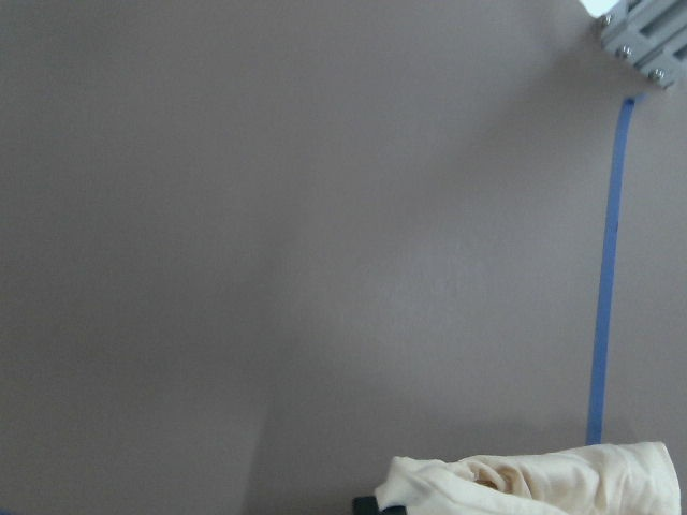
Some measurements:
Q1. Of the spot at <656, 109> and the spot at <599, 459>, which is a longer way from the camera?
A1. spot at <656, 109>

Q2. How far is the spot at <656, 109> away from the spot at <253, 44> in centimetres?
A2. 30.4

Q3. What's the camera's distance to the spot at <348, 325> in centimetres?
A3. 23.9

Q4. How far away does the spot at <125, 474> sit from the point where this was shot in centimetres?
A4. 18.9

